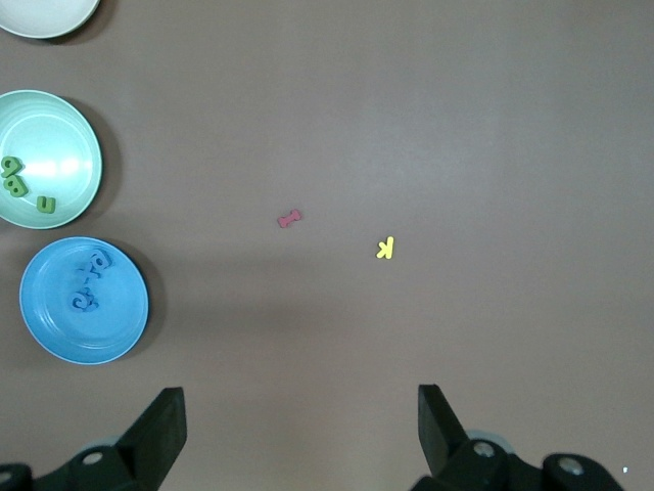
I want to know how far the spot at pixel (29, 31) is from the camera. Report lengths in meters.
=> roughly 0.562 meters
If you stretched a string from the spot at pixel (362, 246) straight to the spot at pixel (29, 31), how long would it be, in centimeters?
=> roughly 56.9 centimeters
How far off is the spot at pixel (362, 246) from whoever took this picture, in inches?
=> roughly 23.5 inches
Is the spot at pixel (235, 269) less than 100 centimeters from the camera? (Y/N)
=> Y
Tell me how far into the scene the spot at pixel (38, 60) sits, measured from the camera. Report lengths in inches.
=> roughly 22.8 inches
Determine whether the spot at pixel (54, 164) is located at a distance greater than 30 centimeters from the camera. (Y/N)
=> Y
